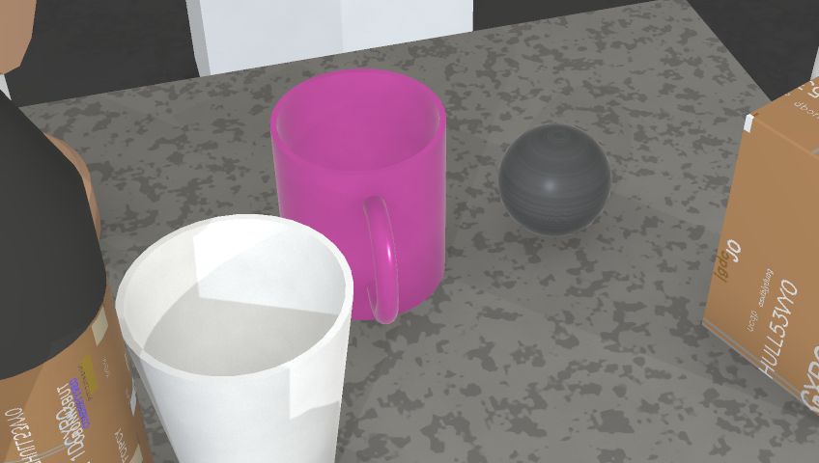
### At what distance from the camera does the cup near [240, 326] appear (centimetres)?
51.9 cm

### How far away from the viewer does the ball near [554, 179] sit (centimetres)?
59.6 cm

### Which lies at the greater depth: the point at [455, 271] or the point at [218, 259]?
the point at [455, 271]

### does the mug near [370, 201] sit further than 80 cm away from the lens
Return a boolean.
false

